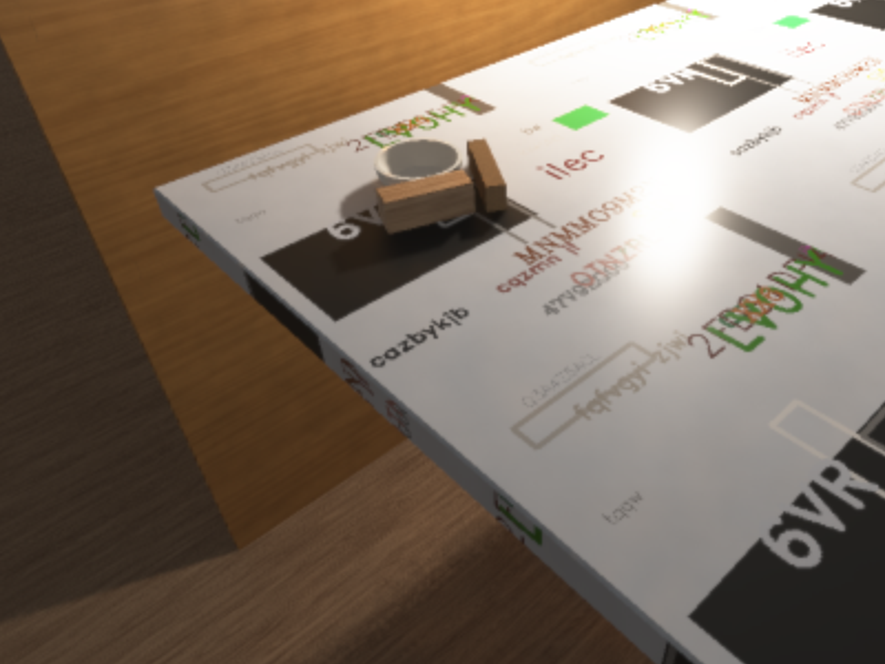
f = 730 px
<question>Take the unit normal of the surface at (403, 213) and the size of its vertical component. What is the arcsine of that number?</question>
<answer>0 degrees</answer>
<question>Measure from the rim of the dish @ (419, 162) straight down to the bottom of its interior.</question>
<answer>2.0cm</answer>
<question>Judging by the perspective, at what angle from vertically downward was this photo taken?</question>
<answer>49 degrees</answer>
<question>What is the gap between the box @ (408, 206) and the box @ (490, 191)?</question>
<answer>0.9cm</answer>
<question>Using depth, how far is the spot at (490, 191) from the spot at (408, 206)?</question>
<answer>6.5cm</answer>
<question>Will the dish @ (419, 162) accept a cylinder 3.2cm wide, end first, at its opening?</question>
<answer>Yes</answer>
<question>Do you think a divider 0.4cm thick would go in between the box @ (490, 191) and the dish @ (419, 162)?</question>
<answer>Yes</answer>
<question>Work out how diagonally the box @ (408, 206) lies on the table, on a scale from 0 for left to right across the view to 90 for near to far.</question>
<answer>19 degrees</answer>
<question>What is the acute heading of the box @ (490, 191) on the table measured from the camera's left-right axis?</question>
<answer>81 degrees</answer>
